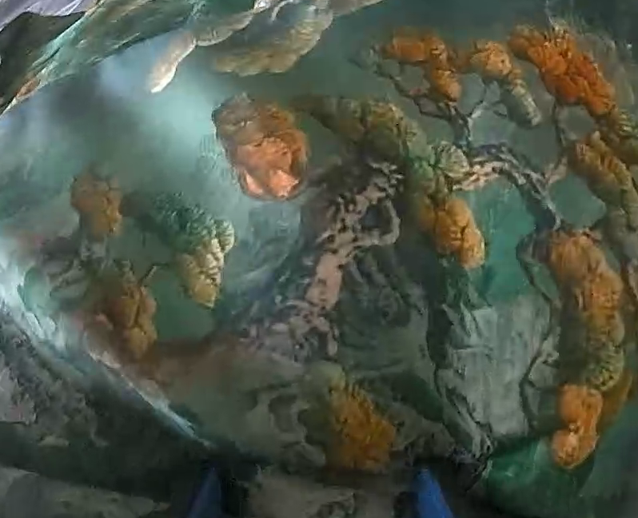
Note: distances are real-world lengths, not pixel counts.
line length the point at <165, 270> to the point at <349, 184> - 1.7 inches.
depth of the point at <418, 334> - 3.5 inches.
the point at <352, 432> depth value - 3.5 inches.
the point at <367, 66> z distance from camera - 4.3 inches.
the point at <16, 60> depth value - 10.2 inches.
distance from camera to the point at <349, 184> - 3.9 inches.
